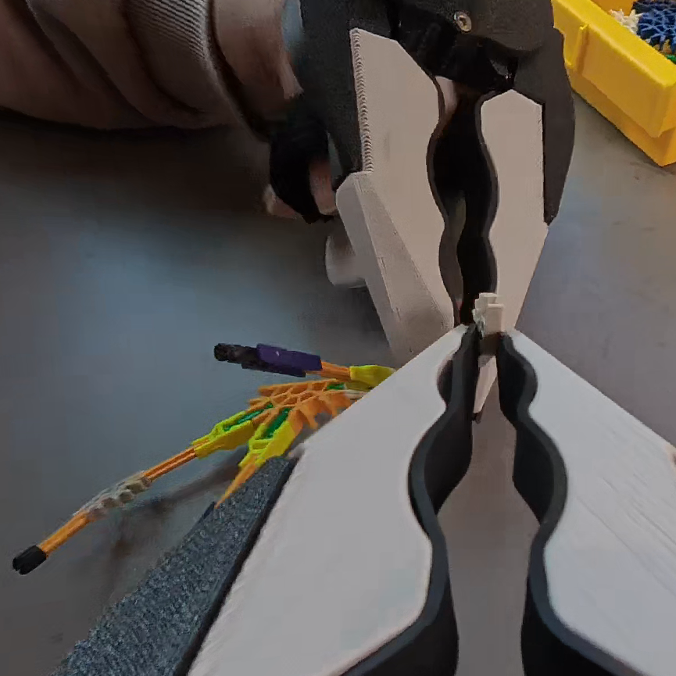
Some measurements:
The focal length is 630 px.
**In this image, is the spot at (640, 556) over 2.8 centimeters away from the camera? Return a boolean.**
true

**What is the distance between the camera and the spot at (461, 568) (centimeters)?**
18.8

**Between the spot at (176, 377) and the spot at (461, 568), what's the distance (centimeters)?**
12.6

